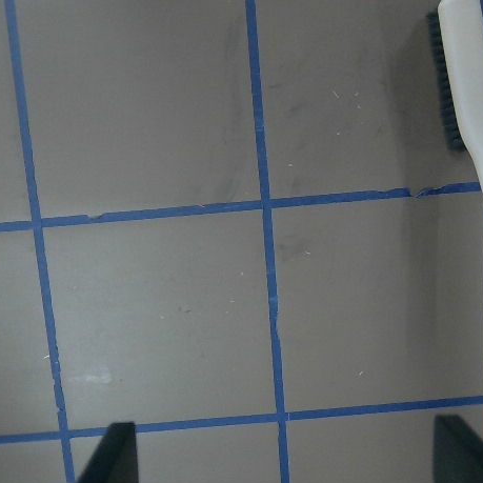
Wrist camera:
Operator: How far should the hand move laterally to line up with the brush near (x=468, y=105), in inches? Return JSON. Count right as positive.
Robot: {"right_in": 7.6}
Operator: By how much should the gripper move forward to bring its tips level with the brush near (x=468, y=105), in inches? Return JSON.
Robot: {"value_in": 12.4}
